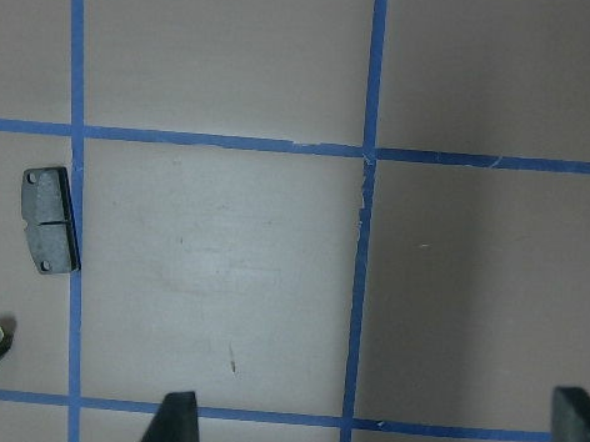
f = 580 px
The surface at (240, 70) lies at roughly 464 millimeters from the camera.
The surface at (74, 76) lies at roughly 475 millimeters from the camera.
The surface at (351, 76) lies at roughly 458 millimeters from the camera.
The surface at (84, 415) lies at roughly 535 millimeters from the camera.
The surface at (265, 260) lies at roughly 494 millimeters from the camera.
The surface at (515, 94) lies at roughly 451 millimeters from the camera.
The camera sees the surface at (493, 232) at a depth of 475 millimeters.
